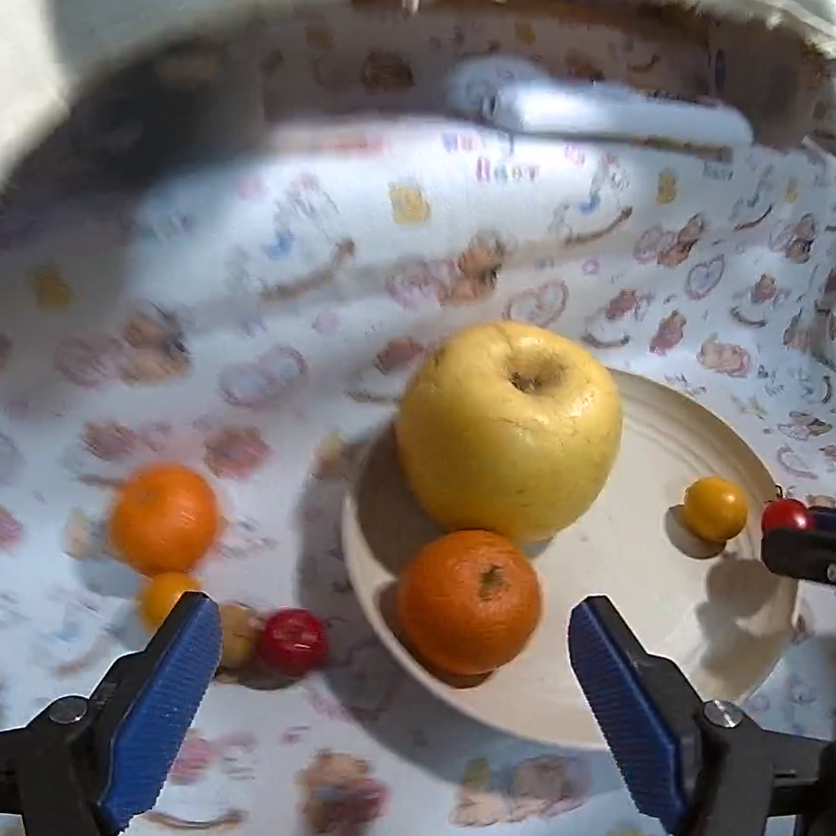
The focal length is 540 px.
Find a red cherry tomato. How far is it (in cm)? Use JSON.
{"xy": [784, 518], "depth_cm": 16.9}
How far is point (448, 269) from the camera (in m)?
0.210
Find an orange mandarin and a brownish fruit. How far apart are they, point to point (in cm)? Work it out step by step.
Orange mandarin: pixel (468, 602), depth: about 16.5 cm
Brownish fruit: pixel (237, 633), depth: about 18.7 cm
Offset in the image plane: about 8.3 cm
Depth offset = 18.7 - 16.5 = 2.2 cm
Distance = sqrt(offset in the image plane^2 + depth offset^2) = sqrt(8.3^2 + 2.2^2) = 8.6 cm
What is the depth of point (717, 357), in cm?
32.4
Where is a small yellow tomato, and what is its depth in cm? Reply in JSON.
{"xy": [716, 509], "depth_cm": 20.2}
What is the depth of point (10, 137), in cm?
7.7
